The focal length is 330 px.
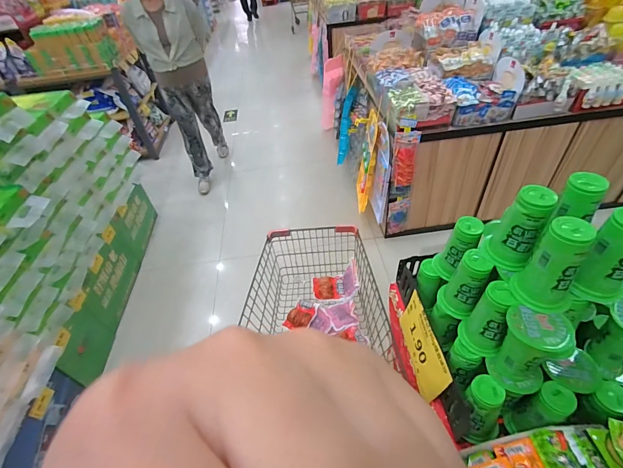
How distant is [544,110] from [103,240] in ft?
7.311

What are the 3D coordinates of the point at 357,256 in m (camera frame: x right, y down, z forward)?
(0.157, 0.077, 1.118)

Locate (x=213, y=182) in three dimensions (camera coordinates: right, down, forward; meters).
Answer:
(-0.745, -0.391, 2.496)

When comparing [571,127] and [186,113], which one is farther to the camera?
[186,113]

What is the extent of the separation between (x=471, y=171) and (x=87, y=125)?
6.439 ft

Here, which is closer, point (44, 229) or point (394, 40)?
point (44, 229)

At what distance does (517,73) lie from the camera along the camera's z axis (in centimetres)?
143.9

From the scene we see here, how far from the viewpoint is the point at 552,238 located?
46.4cm

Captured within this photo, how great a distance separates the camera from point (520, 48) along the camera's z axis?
5.208 feet

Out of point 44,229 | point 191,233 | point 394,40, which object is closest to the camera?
point 44,229

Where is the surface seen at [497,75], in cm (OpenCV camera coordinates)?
(92.3, -78.4, 163.1)

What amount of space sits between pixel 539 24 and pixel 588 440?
1921mm

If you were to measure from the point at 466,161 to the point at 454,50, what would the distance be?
57.0 centimetres

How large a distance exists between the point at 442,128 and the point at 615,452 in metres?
1.391

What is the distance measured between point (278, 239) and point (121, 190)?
1212 millimetres

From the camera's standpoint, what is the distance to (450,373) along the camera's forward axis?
653 mm

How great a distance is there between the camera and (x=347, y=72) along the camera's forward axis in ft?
7.646

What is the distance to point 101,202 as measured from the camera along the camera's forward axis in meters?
1.677

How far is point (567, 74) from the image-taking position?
1.508 meters

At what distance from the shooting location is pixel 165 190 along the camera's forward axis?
241.7cm

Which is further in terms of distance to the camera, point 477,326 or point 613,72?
point 613,72

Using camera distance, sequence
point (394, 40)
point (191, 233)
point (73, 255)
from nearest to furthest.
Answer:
point (73, 255) < point (394, 40) < point (191, 233)

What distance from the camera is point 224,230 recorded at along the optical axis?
2238 millimetres
